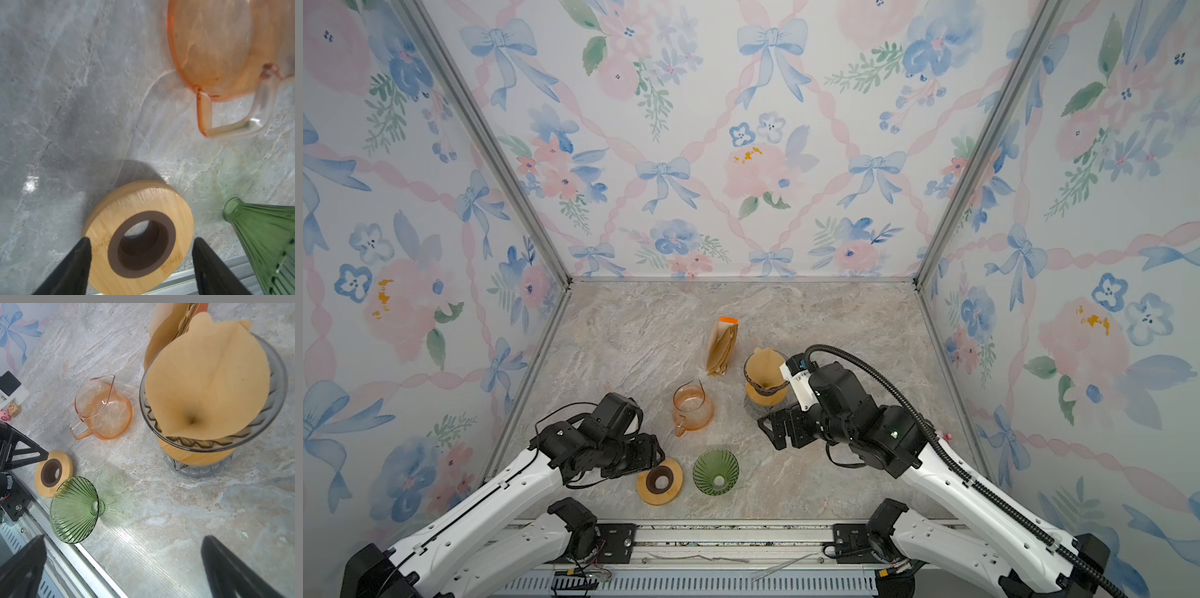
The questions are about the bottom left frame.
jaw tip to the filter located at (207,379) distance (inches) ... 6
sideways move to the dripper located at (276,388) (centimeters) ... 11 to the right
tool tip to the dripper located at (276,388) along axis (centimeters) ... 6
